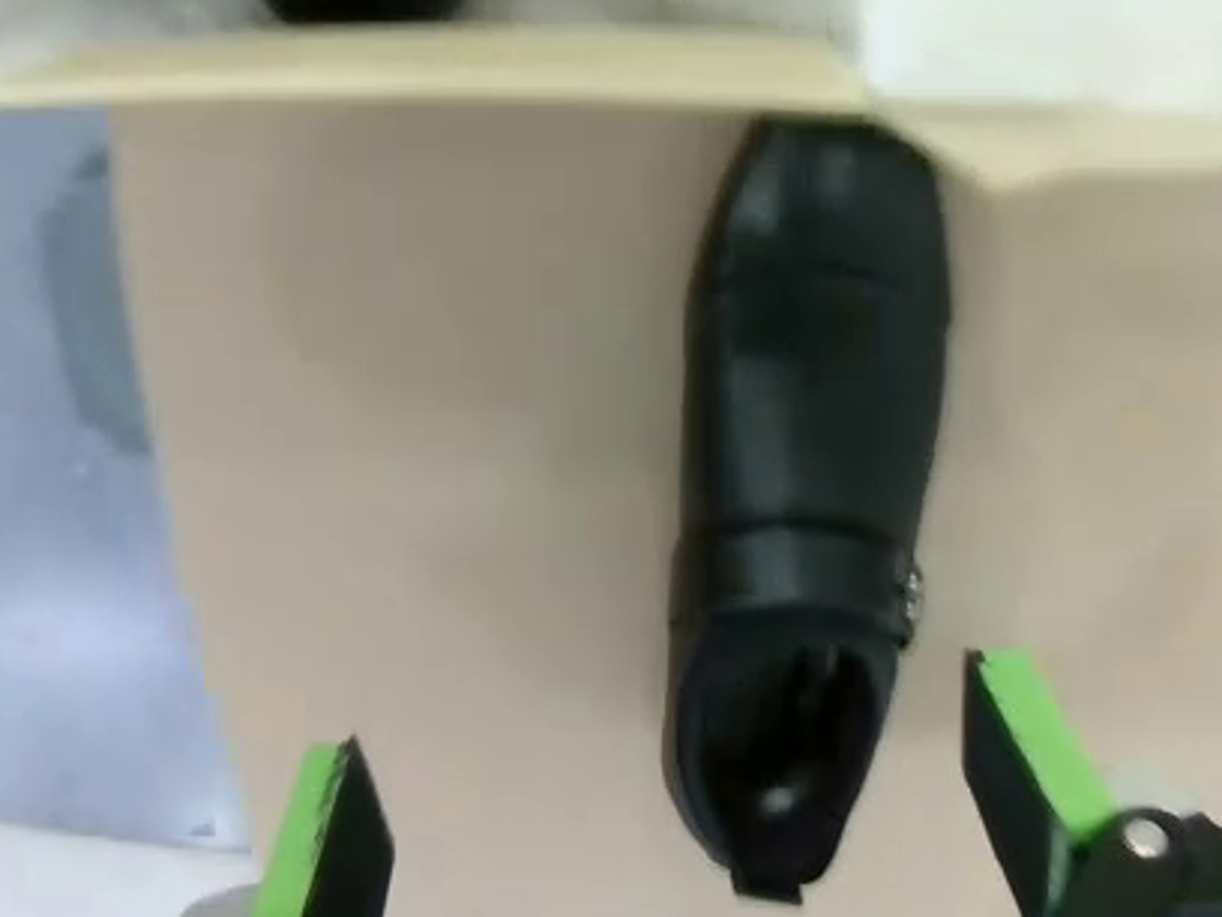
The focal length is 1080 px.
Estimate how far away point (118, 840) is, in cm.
165.2
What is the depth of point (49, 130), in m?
1.184
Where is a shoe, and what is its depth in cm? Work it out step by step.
Position in the image: (816, 304)
Edge pixels: (683, 505), (916, 517)
Span in the image = √((916 − 683)² + (517 − 505)²) = 233 px
Physical span ≈ 7.3 cm
Depth = focal length × physical span / span in the image = 1080 × 7.3 / 233 = 33.8 cm
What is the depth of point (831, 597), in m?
0.298
